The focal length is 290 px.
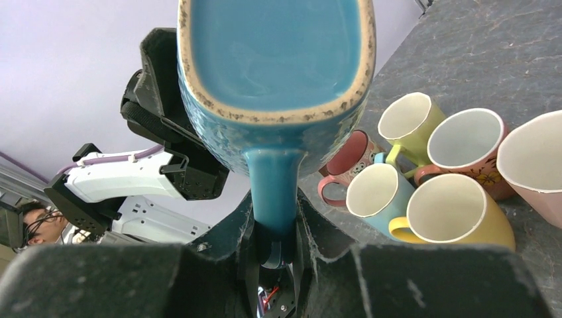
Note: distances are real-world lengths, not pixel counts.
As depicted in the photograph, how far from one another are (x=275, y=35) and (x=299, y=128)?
0.029 m

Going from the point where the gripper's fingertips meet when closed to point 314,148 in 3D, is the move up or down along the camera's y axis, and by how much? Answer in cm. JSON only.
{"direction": "up", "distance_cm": 2.0}

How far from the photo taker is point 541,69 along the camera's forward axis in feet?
1.331

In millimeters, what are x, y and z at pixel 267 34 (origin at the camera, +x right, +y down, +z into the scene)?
(-4, -37, 84)

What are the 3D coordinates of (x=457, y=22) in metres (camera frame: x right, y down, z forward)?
(0.383, -0.296, 0.610)

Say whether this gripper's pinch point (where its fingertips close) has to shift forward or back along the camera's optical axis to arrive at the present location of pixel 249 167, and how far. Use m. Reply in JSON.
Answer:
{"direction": "back", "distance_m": 0.054}

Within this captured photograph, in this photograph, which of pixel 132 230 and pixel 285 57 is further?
pixel 132 230

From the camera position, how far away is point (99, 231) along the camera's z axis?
0.457 m

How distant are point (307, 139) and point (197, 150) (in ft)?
0.834

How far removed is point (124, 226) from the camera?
0.457m

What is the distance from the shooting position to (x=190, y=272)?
3.7cm

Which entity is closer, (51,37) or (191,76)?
(191,76)

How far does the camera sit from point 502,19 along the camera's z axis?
515 mm

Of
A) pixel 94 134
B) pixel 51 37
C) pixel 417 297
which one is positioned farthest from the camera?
pixel 94 134

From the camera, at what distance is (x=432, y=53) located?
62.1cm

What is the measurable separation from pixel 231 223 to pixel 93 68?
712 millimetres

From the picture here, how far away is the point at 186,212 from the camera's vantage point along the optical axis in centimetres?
83.6

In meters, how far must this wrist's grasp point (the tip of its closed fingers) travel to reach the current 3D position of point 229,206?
0.744

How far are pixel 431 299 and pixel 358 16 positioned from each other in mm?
80

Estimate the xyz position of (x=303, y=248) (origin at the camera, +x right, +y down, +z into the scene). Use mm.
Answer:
(6, 22, 72)

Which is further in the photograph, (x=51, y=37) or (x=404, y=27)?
(x=404, y=27)

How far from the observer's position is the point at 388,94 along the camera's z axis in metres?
0.663

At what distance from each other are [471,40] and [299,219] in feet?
2.056

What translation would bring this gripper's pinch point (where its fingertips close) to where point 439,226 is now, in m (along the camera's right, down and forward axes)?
(0.179, 0.057, 0.167)

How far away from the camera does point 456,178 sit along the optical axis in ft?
0.995

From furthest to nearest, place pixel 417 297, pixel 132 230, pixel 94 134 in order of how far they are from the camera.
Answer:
pixel 94 134 → pixel 132 230 → pixel 417 297

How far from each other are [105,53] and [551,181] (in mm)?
787
